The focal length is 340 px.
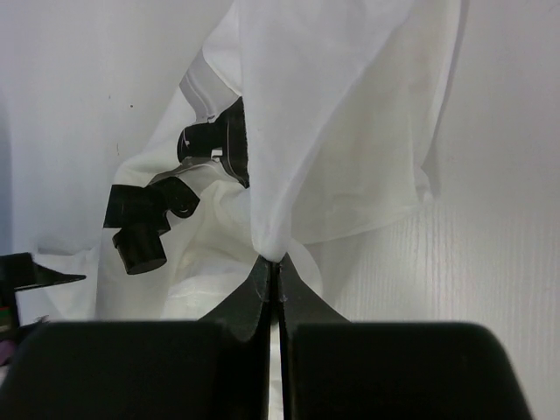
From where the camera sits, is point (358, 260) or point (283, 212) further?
point (358, 260)

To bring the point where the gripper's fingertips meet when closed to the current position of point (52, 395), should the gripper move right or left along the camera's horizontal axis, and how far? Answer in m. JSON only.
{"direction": "left", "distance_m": 0.018}

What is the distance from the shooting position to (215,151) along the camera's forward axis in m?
0.25

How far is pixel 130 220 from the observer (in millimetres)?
276

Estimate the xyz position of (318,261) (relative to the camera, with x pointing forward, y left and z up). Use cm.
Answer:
(29.2, -3.4, -4.3)

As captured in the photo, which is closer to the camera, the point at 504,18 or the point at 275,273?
the point at 275,273

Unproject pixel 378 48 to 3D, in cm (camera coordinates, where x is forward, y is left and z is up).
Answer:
(24.2, -7.1, 11.6)

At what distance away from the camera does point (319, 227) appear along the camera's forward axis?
11.21 inches

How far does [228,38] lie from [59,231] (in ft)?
0.92

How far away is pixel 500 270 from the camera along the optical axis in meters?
0.25

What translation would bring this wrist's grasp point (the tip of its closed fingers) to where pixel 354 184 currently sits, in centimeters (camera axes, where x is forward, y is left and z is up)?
(12.4, -6.3, 4.2)

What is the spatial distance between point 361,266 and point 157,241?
169mm

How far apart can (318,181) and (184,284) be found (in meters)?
0.15

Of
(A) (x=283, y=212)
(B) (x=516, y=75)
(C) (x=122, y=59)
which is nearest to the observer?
(A) (x=283, y=212)

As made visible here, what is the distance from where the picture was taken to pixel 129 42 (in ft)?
1.10

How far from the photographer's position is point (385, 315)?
27.8 centimetres

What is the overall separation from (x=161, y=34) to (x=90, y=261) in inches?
9.44

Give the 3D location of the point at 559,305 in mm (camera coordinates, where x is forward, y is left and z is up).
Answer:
(241, -201, -68)

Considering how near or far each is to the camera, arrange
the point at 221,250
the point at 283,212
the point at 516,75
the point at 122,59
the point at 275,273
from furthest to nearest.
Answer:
the point at 122,59 > the point at 221,250 > the point at 516,75 > the point at 283,212 > the point at 275,273

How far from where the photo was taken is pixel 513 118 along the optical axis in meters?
0.24

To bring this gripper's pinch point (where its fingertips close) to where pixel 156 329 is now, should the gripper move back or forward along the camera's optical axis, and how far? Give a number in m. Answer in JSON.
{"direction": "back", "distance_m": 0.115}

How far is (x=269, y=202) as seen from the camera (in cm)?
14.6

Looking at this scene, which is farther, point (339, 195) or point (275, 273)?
point (339, 195)

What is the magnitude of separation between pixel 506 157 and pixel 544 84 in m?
0.05

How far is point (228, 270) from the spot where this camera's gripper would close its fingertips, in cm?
15.9

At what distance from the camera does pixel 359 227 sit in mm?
279

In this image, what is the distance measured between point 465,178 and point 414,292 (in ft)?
0.32
